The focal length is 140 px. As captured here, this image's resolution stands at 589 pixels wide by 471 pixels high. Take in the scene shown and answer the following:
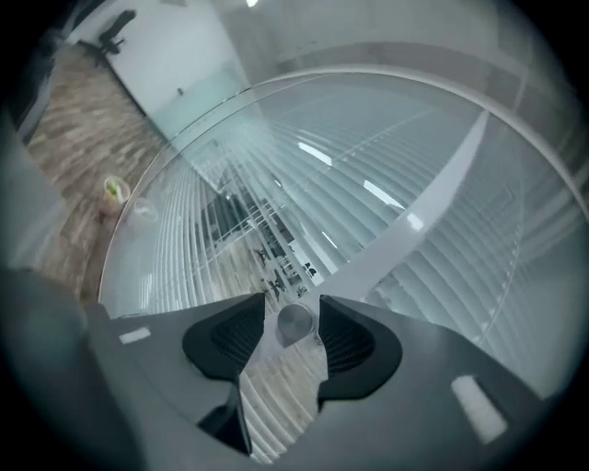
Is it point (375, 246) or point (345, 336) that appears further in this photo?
point (375, 246)

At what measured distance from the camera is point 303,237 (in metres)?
0.176

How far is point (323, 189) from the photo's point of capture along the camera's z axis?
20.2cm

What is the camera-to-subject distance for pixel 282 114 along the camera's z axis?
40.4cm

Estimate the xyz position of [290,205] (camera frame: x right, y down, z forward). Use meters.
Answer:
(-0.006, -0.040, 0.207)

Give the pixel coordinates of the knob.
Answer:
[294, 325]

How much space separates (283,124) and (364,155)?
0.929 ft

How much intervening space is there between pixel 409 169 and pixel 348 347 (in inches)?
9.67

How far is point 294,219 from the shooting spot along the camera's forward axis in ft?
0.633

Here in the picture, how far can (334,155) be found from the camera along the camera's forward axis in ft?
0.753

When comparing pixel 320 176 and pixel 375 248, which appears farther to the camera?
pixel 320 176

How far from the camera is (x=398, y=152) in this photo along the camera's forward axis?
0.628ft

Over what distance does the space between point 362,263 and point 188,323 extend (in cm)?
13.5

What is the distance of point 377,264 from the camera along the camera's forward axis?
0.117m

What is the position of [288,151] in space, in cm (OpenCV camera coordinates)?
(-1.3, -17.6, 27.8)

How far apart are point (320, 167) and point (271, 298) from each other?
214mm

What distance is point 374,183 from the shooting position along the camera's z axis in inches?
7.07

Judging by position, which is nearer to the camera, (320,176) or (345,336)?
(345,336)
